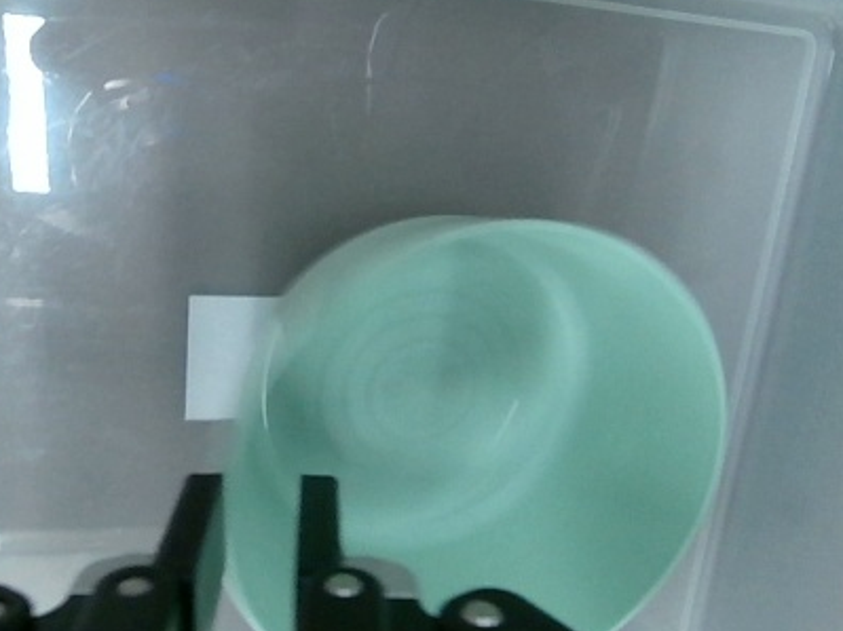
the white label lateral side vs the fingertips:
Left
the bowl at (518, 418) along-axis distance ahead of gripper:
6.0 cm
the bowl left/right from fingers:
Right: 6.7 cm
